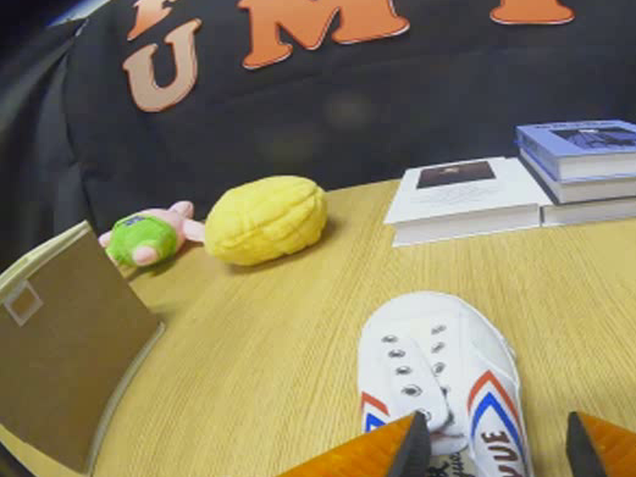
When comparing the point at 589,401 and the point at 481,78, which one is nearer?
the point at 589,401

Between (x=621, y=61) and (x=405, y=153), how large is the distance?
1.608ft

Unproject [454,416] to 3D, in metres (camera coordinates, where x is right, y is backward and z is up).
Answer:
(0.051, -0.142, -0.084)

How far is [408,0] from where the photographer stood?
2.086ft

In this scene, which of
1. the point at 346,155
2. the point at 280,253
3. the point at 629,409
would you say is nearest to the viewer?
the point at 629,409

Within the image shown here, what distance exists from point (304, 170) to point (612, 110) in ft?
2.16

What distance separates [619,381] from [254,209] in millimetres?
395

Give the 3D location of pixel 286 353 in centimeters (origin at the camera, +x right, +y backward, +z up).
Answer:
(-3.0, -30.6, -9.9)

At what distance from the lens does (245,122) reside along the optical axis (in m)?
0.86

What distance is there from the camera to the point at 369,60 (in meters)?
0.72

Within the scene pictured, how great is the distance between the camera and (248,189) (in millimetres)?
480

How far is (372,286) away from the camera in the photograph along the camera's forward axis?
1.158 feet

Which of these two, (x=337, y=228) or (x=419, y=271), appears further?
(x=337, y=228)

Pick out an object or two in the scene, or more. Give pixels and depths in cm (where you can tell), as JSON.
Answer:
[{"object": "yellow plush bun", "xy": [266, 218], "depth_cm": 44.7}, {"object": "white canvas shoe", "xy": [454, 416], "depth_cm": 14.2}, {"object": "storage box", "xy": [51, 356]}]

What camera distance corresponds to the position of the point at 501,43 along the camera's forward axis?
0.62 m

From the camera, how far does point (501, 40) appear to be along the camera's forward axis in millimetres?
618

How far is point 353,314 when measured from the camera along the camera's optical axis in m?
0.32

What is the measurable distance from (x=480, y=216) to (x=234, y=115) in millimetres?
675
